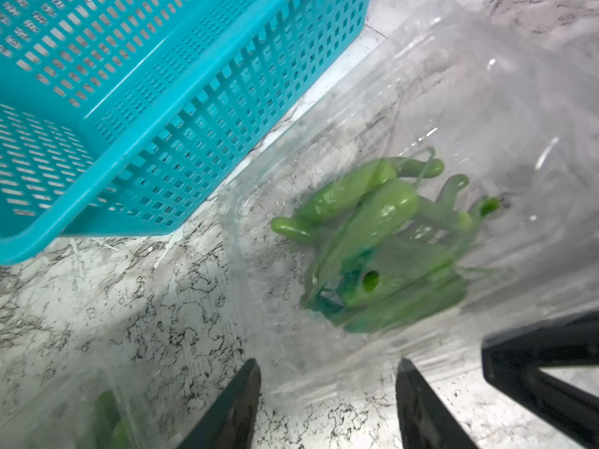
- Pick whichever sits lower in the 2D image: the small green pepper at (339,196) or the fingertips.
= the fingertips
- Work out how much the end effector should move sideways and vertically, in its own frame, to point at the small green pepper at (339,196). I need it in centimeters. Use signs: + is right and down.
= (1.3, -3.3)
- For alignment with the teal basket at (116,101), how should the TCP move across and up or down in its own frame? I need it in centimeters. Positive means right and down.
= (-23.1, -7.9)
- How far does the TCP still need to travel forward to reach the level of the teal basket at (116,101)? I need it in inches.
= 10.0
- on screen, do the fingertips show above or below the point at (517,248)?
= below
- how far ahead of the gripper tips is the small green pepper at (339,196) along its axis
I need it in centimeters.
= 8.6
